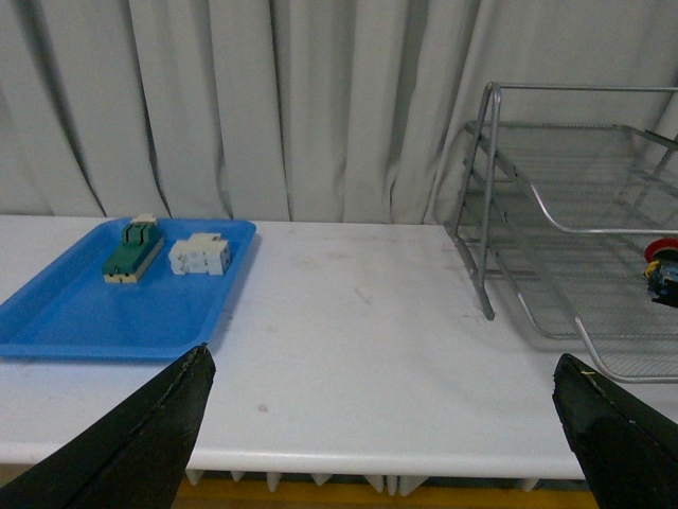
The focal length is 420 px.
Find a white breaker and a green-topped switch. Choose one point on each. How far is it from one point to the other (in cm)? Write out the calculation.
White breaker: at (200, 255), depth ~ 60.1 cm
Green-topped switch: at (131, 250), depth ~ 61.6 cm
Offset across the image ~ 10.6 cm
Depth offset = 61.6 - 60.1 = 1.5 cm
Distance = sqrt(offset across the image**2 + depth offset**2) = sqrt(10.6**2 + 1.5**2) = 10.7 cm
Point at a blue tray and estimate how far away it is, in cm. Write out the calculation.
Position in the image: (64, 317)
Edges: (21, 288), (230, 291)
Size in pixels = sqrt((230 - 21)**2 + (291 - 288)**2) = 209 px
Real size ~ 26.3 cm
Distance from the camera = focal length * real size / size in pixels = 420 * 26.3 / 209 = 52.9 cm
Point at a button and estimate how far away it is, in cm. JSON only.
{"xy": [662, 265], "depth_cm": 41.1}
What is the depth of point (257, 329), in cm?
52.0
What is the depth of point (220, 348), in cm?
48.8
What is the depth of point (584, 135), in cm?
65.2
